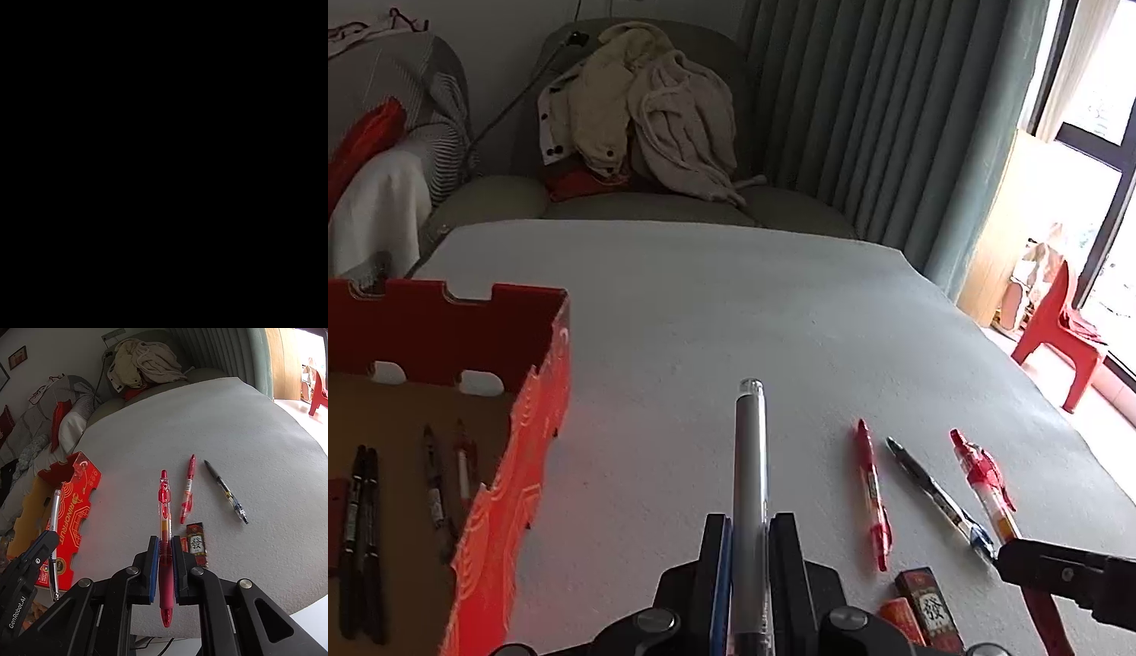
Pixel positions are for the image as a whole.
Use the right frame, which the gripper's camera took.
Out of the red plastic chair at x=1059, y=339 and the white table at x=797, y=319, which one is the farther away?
The red plastic chair is further away.
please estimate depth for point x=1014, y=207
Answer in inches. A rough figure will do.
It's roughly 71 in from the lens.
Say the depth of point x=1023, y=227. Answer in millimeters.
Depth: 1886 mm.
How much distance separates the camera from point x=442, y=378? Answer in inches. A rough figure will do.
12 in or so.
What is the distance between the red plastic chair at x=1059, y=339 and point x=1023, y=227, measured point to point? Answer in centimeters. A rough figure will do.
My estimate is 59 cm.
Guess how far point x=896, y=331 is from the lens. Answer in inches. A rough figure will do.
It's roughly 21 in from the lens.
